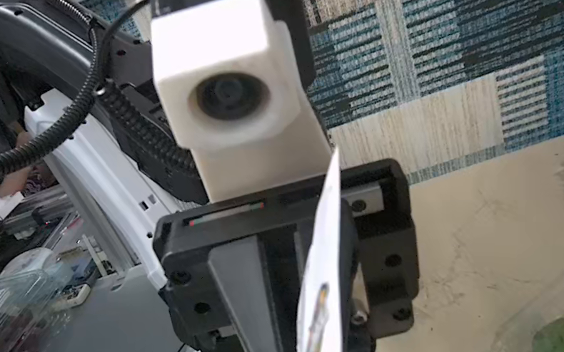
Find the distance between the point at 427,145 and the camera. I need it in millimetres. 769 millimetres.
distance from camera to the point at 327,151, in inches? 7.4 inches.
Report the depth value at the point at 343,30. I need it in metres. 0.708 metres.
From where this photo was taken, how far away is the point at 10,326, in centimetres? 70.8 centimetres.
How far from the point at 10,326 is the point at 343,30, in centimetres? 62.9 centimetres.
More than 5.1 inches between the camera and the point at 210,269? Yep.
